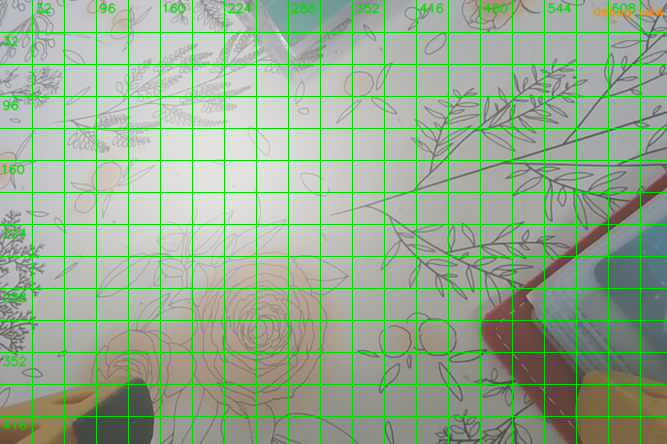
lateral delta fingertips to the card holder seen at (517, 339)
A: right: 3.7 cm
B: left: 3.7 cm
A

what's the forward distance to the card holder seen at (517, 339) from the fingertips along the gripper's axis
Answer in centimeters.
1.4 cm

